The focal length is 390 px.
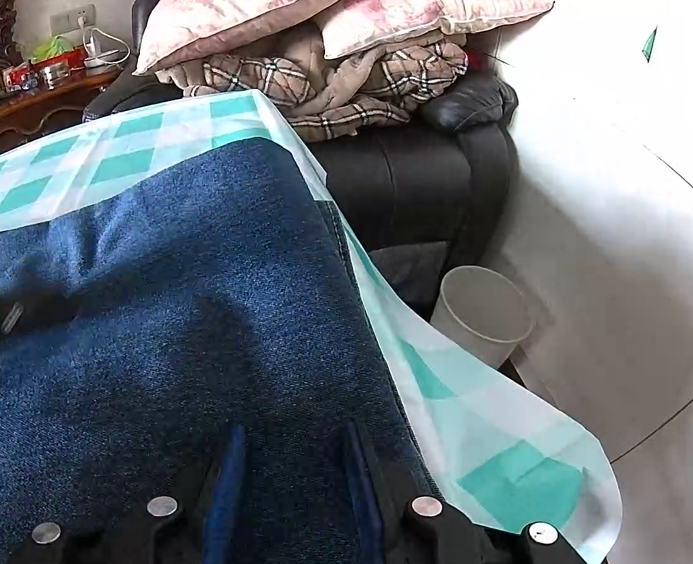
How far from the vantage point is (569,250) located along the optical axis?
72.9cm

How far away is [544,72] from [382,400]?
847mm

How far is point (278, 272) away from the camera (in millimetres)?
140

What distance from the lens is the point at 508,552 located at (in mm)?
64

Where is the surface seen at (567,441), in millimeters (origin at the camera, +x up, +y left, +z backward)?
(-85, -131, -184)

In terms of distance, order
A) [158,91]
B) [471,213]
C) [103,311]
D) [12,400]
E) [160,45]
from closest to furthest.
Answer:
[12,400] → [103,311] → [160,45] → [158,91] → [471,213]

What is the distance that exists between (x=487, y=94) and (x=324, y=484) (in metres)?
0.836

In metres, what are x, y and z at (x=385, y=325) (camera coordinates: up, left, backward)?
(-0.021, -0.020, -0.194)

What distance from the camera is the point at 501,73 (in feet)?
2.555

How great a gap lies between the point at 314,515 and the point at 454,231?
0.796 m

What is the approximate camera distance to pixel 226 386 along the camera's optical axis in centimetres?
11.7

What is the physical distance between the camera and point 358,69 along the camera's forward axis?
64.9 centimetres

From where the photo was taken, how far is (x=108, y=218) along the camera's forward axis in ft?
0.522

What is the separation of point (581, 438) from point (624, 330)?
0.578m

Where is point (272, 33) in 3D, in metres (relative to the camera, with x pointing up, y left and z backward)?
(0.455, 0.114, -0.590)

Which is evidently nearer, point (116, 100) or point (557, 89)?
point (116, 100)

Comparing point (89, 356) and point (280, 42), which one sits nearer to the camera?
point (89, 356)

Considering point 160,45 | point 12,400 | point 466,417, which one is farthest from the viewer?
point 160,45

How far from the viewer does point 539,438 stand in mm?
186

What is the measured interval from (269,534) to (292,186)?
0.130 metres

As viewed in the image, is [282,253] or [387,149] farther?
[387,149]

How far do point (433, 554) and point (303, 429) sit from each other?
5.9 cm

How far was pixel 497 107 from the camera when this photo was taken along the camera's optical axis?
2.426 feet
